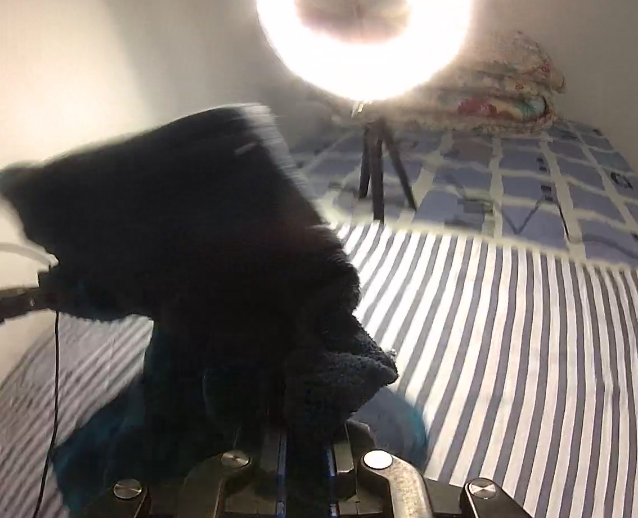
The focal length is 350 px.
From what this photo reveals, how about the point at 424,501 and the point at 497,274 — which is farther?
the point at 497,274

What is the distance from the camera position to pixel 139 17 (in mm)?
523

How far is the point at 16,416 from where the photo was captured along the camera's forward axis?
0.32 meters

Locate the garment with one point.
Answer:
[195, 225]

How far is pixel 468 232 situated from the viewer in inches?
19.59

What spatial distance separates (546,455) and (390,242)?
34.8 centimetres

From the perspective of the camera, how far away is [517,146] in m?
0.77

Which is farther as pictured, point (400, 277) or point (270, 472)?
point (400, 277)

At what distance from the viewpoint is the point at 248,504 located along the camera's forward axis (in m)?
0.06

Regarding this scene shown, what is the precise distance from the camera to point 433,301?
38.7cm

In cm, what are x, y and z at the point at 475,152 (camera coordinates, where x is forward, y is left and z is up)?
(75.7, -37.7, 26.2)

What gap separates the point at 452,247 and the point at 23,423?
0.65m

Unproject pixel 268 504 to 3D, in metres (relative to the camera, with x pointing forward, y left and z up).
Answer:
(0.061, 0.010, -0.053)

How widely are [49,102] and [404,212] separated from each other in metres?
0.66

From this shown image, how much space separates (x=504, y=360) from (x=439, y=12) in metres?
0.42

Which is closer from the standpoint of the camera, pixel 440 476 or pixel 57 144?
pixel 440 476

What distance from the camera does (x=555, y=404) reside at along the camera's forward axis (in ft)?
0.81

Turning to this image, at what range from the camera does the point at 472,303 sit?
0.37 metres
